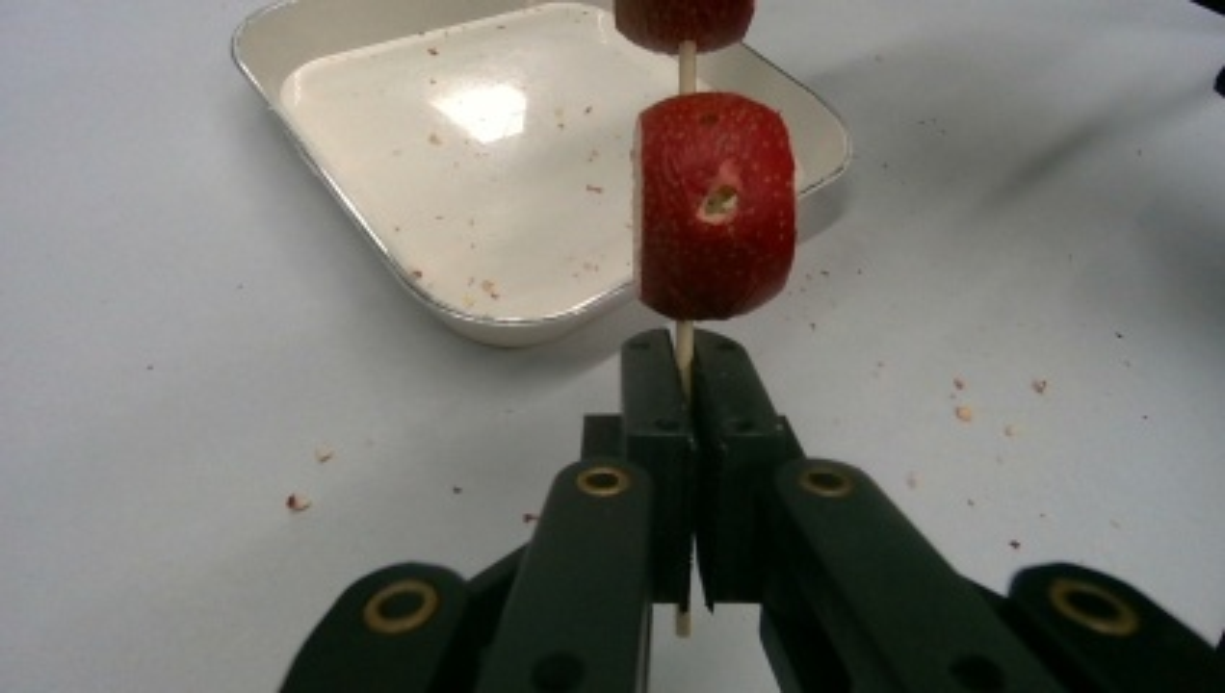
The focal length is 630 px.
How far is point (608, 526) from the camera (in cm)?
6.3
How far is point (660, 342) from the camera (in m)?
0.100
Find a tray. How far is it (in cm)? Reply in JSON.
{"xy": [457, 108], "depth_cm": 20.2}
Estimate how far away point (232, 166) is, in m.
0.177
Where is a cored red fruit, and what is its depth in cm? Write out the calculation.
Position in the image: (712, 148)
Edges: (716, 93), (716, 319)
Size in the image = 319 - 93 = 226 px
True size ≈ 2.8 cm
Distance from the camera = focal length · true size / size in the image = 630 · 2.8 / 226 = 7.8 cm
